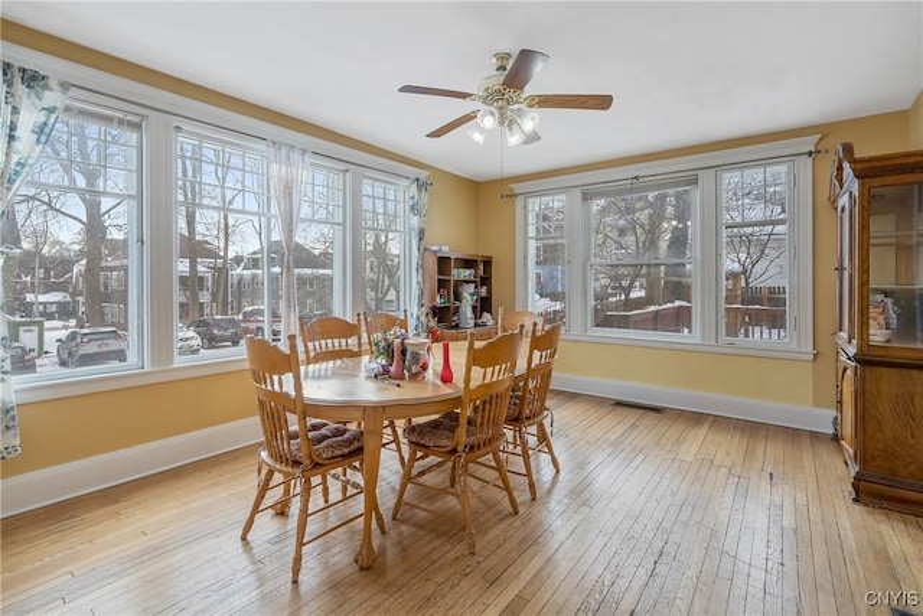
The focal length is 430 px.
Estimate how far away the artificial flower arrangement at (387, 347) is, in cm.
247.9
